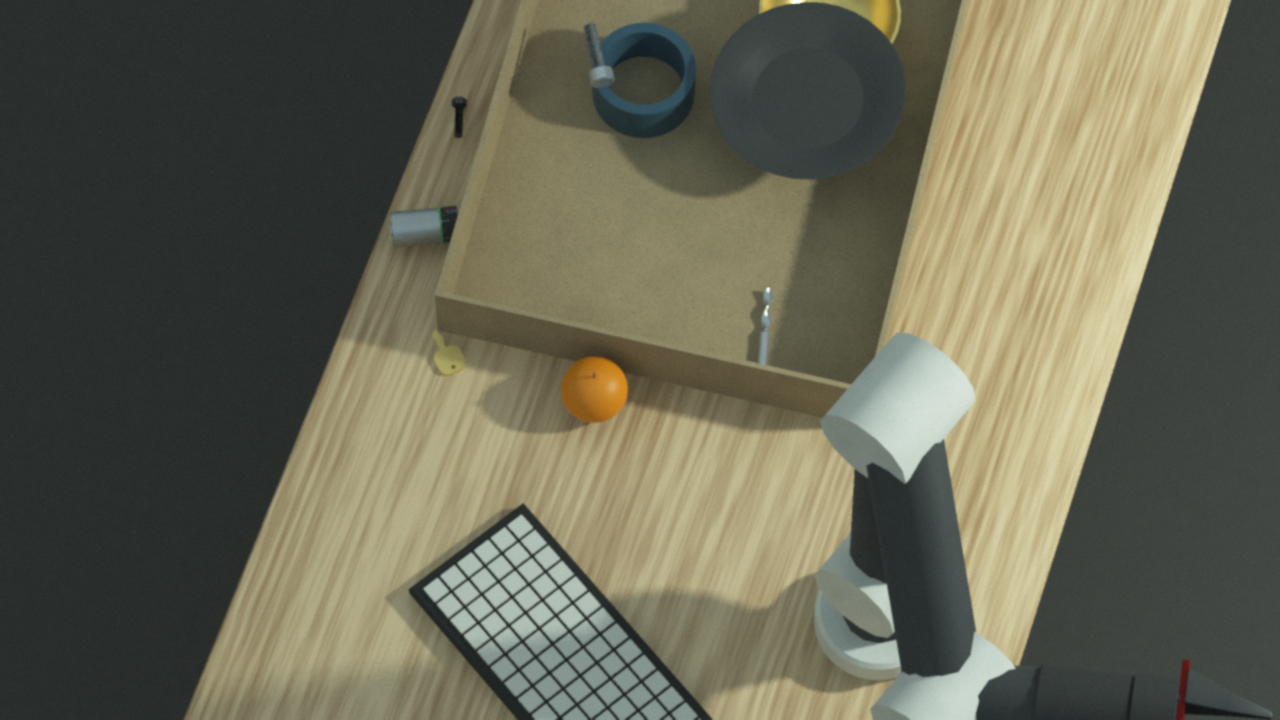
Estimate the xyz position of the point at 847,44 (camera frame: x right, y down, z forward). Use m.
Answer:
(0.191, -0.291, 3.876)

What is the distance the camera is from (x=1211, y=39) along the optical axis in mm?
3954

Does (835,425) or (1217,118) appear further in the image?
(1217,118)

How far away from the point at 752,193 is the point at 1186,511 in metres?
0.835

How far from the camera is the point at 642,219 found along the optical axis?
3868 mm

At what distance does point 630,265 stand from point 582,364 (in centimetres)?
13.7

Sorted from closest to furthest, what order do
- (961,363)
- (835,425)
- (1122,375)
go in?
1. (835,425)
2. (961,363)
3. (1122,375)

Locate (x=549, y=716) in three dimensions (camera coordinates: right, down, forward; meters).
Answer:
(-0.079, 0.310, 3.654)

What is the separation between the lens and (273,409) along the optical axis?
452.6 centimetres

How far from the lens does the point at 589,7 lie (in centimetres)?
395.9

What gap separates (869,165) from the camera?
389.3 cm

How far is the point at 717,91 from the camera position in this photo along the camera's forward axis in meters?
3.855

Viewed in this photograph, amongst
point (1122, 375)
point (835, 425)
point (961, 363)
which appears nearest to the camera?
point (835, 425)

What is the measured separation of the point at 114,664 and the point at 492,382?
2.596ft

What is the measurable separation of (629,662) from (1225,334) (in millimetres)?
1143

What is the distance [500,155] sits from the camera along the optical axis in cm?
389.4

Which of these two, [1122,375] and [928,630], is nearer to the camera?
[928,630]

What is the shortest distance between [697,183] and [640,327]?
6.14 inches

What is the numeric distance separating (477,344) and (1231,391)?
107.3 cm

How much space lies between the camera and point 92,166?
15.238 ft

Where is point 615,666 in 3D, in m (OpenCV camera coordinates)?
(-0.021, 0.268, 3.673)

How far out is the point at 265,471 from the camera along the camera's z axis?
14.752 feet
